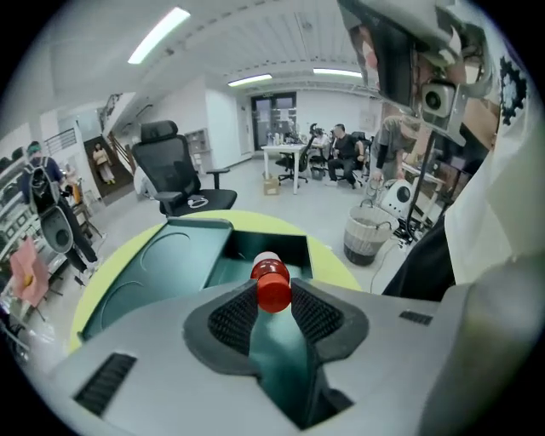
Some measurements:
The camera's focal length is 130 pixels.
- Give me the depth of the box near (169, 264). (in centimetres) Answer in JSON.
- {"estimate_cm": 14.3}
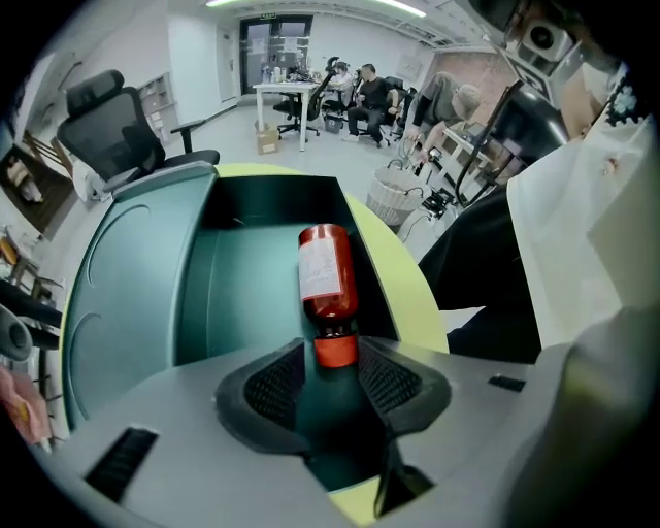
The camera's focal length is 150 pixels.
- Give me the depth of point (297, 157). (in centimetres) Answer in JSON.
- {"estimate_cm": 157.1}
